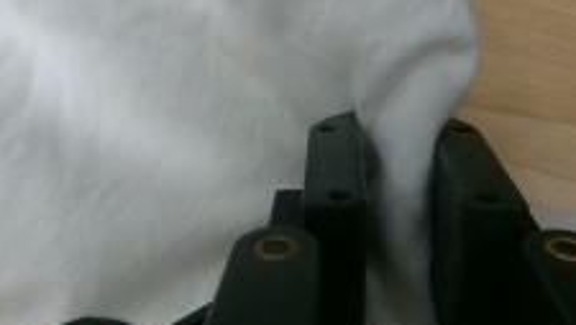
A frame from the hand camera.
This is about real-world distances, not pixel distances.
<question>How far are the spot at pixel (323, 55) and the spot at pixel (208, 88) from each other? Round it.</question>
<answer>A straight line from the spot at pixel (323, 55) to the spot at pixel (208, 88) would be 1 inch long.</answer>
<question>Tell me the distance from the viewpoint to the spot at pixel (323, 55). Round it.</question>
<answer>The photo places the spot at pixel (323, 55) at a depth of 4 inches.</answer>
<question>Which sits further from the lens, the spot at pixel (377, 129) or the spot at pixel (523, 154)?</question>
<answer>Between the spot at pixel (523, 154) and the spot at pixel (377, 129), the one lying at greater depth is the spot at pixel (523, 154).</answer>
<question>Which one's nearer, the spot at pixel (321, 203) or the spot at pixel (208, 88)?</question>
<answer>Of the two, the spot at pixel (321, 203) and the spot at pixel (208, 88), the one nearest the camera is the spot at pixel (321, 203).</answer>
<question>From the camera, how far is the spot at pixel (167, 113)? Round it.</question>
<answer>The camera is separated from the spot at pixel (167, 113) by 5 inches.</answer>
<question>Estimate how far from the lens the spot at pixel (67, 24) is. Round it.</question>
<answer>The photo places the spot at pixel (67, 24) at a depth of 5 inches.</answer>
